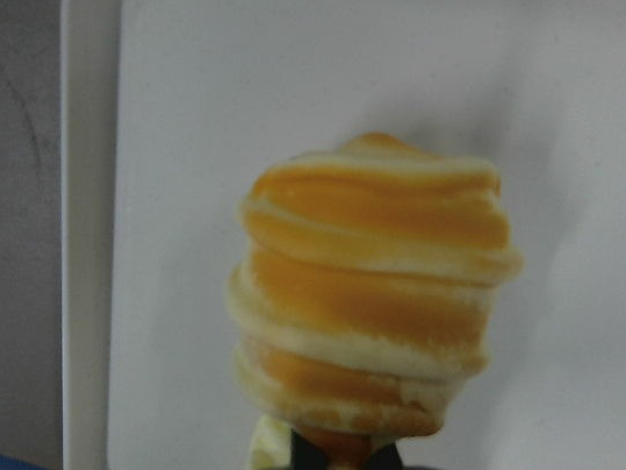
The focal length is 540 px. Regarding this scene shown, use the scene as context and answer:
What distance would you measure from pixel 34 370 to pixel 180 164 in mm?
100

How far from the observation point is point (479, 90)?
0.462 ft

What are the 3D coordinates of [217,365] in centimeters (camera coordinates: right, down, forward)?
(-3.2, 4.4, 17.9)

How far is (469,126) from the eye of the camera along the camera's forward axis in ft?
0.473

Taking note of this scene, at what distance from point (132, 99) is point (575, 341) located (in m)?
0.146

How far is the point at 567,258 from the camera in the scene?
0.497ft

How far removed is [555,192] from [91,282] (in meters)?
0.141

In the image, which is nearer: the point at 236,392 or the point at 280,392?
the point at 280,392

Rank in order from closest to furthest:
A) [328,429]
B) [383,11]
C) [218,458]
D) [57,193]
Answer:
[328,429], [383,11], [57,193], [218,458]

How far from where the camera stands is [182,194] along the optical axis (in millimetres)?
162

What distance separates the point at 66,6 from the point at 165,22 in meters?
0.025

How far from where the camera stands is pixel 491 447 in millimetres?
174

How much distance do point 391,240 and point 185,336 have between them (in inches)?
3.69

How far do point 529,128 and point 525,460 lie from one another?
0.346 feet

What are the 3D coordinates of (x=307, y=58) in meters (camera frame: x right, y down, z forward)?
(-0.002, -0.047, 0.144)

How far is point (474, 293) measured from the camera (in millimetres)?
118

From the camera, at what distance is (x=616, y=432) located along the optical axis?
0.166 m

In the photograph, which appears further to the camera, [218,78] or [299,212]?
[218,78]

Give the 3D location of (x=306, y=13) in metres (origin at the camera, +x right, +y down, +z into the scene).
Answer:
(-0.002, -0.057, 0.141)

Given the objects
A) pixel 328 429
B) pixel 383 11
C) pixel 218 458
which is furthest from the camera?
pixel 218 458

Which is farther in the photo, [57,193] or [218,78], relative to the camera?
[57,193]

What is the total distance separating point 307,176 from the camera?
116 mm

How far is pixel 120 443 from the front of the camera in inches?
7.74
